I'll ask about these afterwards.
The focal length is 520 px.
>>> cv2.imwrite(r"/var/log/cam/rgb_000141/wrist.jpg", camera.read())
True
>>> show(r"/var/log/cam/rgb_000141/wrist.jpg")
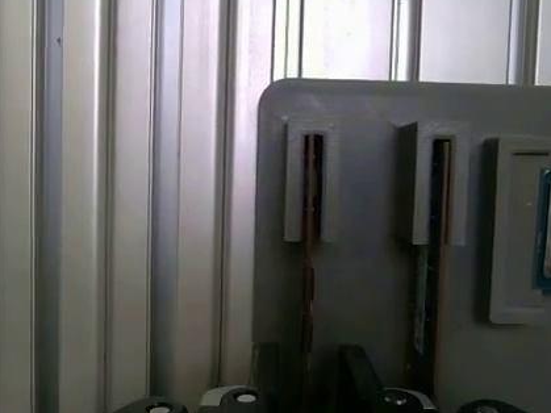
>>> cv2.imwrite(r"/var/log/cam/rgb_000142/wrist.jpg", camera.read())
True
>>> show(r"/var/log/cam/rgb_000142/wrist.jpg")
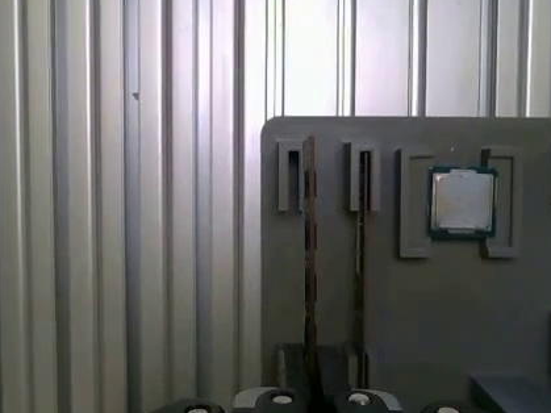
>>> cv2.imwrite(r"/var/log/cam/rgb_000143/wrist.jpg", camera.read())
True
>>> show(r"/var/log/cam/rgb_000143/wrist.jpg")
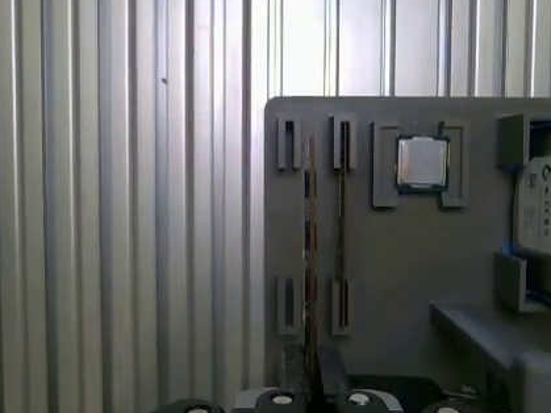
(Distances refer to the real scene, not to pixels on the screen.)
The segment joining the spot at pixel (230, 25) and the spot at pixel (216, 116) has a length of 2.5 inches.
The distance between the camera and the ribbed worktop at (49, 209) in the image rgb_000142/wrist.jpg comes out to 11.3 inches.
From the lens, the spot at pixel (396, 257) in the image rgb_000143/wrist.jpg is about 14.1 inches away.
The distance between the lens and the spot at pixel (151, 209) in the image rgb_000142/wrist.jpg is 11.3 inches.
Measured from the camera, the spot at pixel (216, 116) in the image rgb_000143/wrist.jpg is 14.1 inches away.
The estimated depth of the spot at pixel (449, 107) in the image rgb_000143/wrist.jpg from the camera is 13.8 inches.
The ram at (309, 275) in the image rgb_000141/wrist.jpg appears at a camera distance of 6.5 inches.
